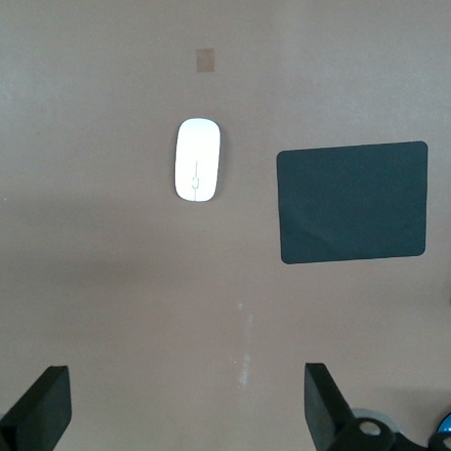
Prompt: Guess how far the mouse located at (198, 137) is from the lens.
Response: Somewhere near 54.0 centimetres.

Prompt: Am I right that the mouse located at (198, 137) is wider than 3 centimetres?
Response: yep

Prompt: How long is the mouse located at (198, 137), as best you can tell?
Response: I make the mouse located at (198, 137) about 11.3 centimetres.

